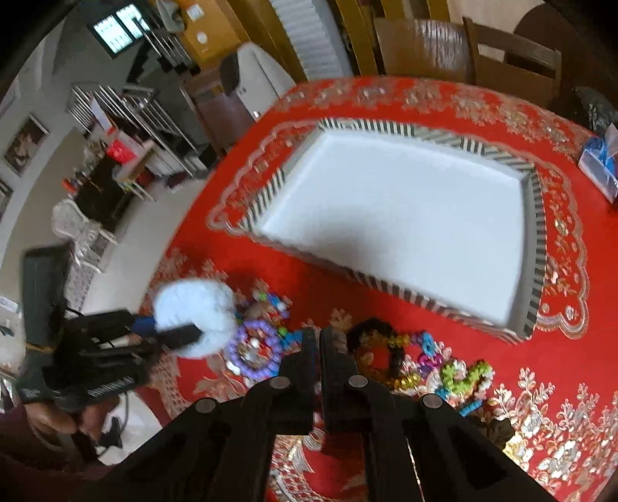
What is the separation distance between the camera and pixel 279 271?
27.2cm

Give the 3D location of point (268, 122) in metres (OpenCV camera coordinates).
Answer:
(-0.095, -0.331, 0.446)

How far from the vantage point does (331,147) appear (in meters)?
0.33

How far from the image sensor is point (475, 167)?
0.778 ft

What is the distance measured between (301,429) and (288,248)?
0.644 feet

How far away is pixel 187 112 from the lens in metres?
1.47

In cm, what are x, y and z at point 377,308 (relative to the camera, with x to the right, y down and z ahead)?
(6.3, 3.4, 22.0)

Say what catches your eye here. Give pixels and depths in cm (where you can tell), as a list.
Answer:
- blue box [599, 162]
- black scrunchie [371, 328]: 20.7 cm
- purple bead bracelet [255, 348]

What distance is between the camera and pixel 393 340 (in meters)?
0.19

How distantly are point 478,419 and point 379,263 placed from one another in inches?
7.29

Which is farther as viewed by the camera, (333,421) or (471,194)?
(471,194)

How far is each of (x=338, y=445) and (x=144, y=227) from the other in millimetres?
2427

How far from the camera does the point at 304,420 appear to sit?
6.4 centimetres

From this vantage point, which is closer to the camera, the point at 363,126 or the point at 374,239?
the point at 374,239

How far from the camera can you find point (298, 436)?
0.19 meters

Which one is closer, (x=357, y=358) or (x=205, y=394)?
(x=357, y=358)

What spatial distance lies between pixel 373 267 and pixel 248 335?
0.15 m

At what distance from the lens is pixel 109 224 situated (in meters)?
2.05
